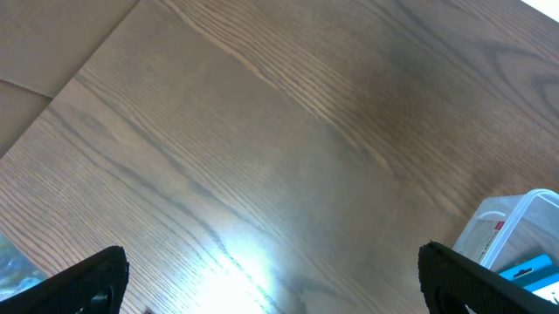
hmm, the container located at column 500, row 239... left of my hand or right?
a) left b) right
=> b
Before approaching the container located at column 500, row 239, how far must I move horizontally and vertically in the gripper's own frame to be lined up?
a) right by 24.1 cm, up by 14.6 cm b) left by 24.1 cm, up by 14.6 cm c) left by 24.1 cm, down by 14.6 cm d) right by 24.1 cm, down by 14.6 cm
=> d
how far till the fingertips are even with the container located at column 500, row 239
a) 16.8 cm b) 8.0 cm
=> a
